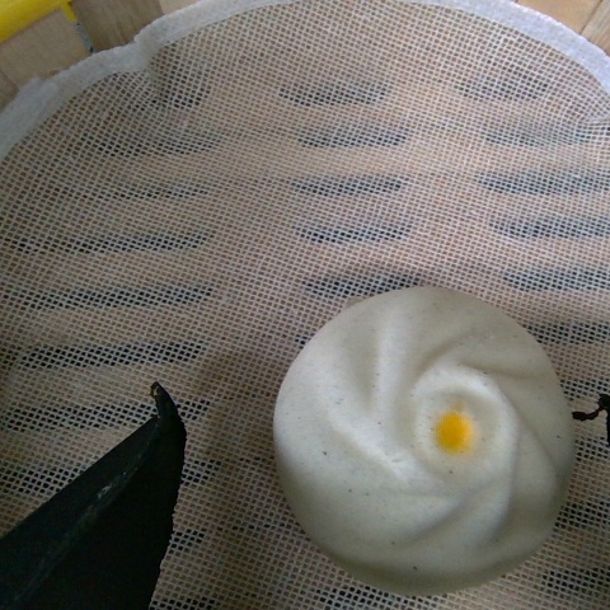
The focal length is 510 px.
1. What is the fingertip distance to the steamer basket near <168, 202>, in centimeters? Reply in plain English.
It measures 7.4 cm.
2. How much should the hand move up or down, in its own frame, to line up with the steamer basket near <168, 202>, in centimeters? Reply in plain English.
You'd move 3.1 cm up.
